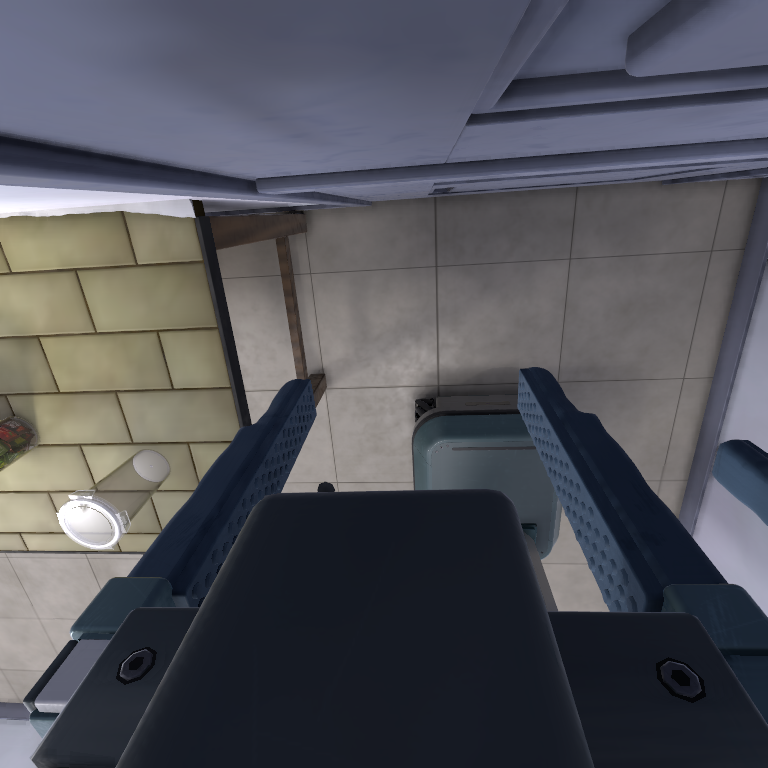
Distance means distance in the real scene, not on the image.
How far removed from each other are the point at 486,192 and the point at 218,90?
117.7 cm

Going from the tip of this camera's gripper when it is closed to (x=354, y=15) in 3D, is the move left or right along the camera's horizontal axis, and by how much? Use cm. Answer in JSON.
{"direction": "left", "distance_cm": 1.7}

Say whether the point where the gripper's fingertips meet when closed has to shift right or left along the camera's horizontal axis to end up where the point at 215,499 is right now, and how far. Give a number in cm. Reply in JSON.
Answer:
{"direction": "left", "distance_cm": 5.3}

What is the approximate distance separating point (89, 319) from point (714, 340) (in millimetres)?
1643

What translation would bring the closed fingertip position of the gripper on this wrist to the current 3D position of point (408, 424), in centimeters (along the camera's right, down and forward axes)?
(7.7, 14.3, 135.8)

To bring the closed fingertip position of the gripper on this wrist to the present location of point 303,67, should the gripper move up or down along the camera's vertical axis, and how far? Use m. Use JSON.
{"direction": "up", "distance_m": 0.078}

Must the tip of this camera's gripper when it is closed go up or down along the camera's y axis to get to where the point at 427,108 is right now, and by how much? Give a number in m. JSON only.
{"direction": "up", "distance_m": 0.100}

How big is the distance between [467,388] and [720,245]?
839mm

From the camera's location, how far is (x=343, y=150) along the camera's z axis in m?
0.229

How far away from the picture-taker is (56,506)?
79.7cm

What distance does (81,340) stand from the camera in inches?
26.00

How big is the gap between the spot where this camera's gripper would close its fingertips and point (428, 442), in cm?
112.2

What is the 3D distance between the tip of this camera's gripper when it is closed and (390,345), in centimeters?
125.6

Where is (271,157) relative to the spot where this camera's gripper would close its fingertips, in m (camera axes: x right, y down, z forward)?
(-0.075, -0.131, 0.068)

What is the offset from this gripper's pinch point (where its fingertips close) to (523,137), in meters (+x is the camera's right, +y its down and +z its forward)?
(0.064, -0.137, 0.059)

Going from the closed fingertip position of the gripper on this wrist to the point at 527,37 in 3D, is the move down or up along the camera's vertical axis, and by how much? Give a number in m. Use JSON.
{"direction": "up", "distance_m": 0.087}

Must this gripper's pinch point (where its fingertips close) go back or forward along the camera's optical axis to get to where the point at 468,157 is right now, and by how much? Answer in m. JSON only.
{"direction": "forward", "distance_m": 0.134}

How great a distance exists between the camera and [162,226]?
584 mm

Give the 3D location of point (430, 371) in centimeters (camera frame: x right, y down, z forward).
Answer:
(15.9, -4.3, 144.2)

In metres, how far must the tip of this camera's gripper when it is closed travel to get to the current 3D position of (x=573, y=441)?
0.069
